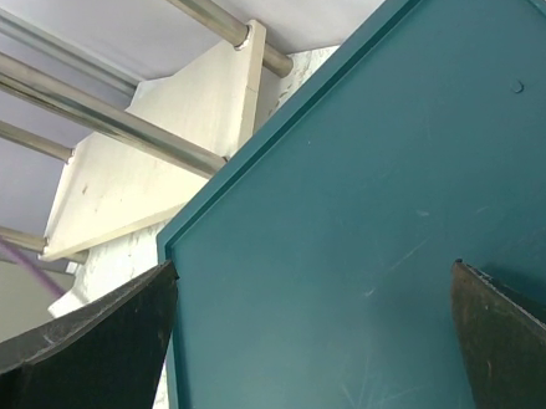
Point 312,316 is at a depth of 7.6 inches.
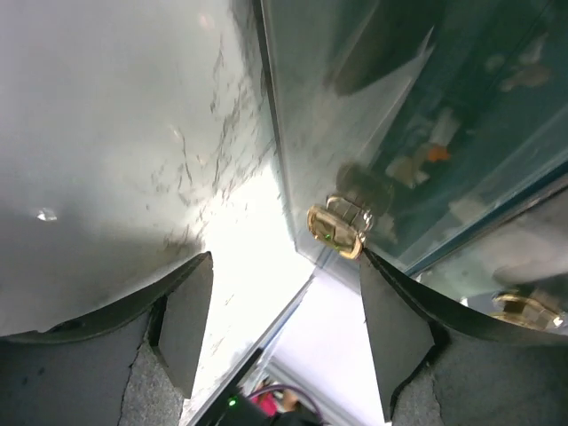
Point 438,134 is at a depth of 3.6 inches.
